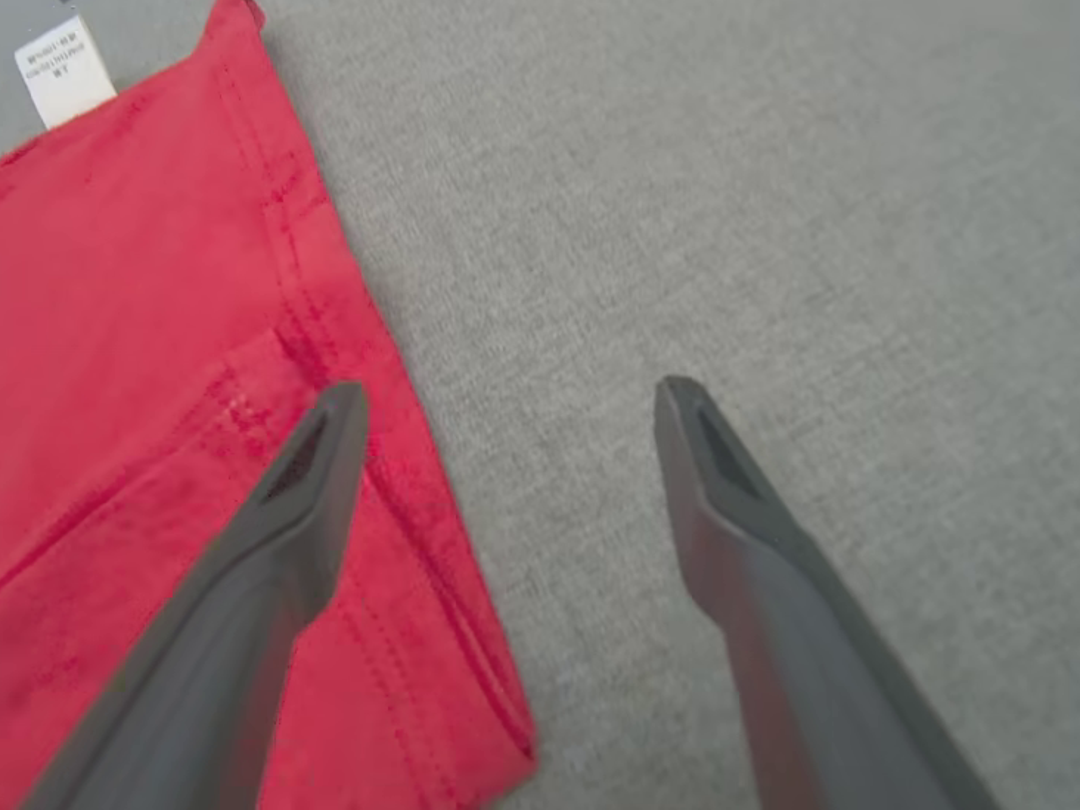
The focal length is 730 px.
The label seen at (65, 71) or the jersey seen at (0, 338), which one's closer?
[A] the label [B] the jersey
[B] the jersey
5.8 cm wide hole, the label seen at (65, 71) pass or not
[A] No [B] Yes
[B] Yes
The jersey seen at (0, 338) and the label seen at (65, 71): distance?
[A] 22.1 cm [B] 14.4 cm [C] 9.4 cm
[C] 9.4 cm
